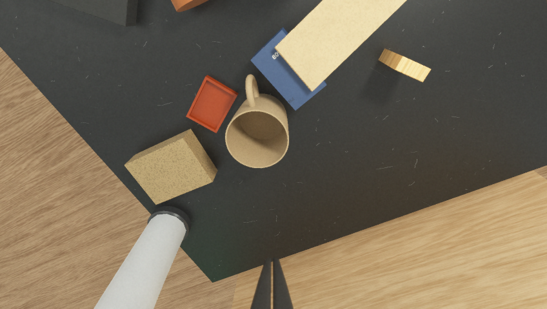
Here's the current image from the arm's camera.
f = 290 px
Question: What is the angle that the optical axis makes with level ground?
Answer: Approx. 63°.

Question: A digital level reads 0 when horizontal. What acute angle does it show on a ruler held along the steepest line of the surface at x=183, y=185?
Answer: Approx. 0°.

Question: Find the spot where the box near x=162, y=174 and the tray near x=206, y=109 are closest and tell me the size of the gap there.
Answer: Approx. 1 inch.

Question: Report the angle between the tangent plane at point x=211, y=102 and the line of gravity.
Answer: Approx. 90°.

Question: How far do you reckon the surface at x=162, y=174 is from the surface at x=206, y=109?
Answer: Approx. 6 inches.

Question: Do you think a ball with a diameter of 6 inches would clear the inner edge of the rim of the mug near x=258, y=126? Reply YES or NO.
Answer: NO.

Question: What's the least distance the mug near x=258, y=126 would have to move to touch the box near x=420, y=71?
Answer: Approx. 6 inches.

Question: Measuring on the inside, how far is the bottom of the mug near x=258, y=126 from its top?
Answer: Approx. 4 inches.

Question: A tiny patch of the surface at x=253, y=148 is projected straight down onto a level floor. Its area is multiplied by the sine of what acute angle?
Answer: Approx. 3°.

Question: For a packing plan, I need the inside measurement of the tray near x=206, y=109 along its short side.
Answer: Approx. 2 inches.

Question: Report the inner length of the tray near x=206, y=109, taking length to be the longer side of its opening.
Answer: Approx. 3 inches.

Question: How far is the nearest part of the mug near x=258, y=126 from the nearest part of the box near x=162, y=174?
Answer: Approx. 3 inches.

